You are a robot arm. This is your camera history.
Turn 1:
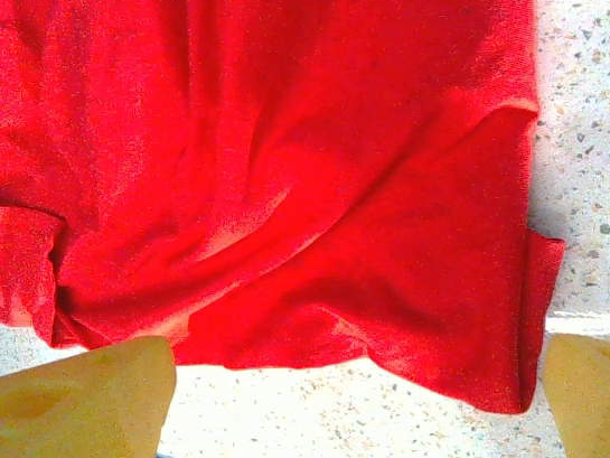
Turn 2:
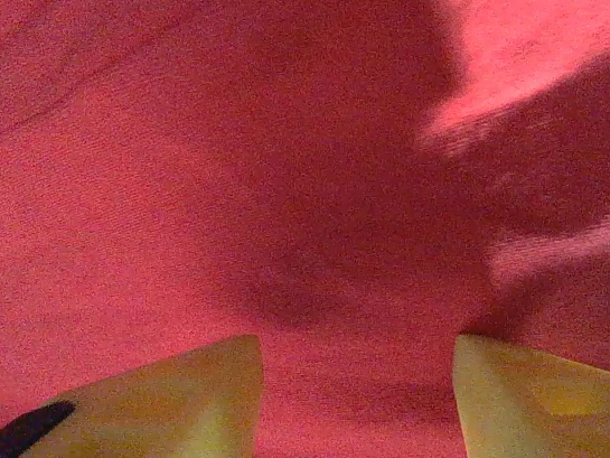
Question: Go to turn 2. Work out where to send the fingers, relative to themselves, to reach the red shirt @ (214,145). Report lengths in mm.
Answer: 27 mm left, 44 mm up, 10 mm forward.

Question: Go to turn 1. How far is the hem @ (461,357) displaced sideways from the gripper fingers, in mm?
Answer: 44 mm right.

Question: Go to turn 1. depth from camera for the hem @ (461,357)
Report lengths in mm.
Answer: Roughly 182 mm.

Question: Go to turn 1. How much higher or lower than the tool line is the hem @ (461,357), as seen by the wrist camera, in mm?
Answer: 70 mm down.

